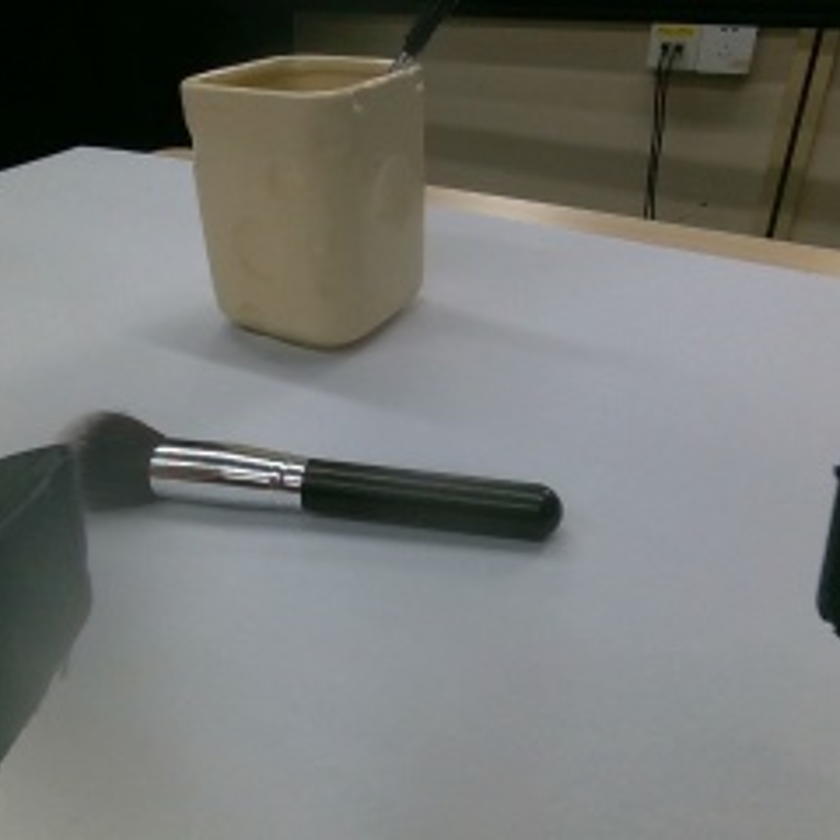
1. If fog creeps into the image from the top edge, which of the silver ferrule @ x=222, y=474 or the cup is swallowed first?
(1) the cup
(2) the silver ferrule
1
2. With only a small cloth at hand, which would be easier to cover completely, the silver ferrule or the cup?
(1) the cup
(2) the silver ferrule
2
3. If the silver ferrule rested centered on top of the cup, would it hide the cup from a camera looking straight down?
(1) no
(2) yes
1
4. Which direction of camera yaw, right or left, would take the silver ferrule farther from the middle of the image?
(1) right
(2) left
1
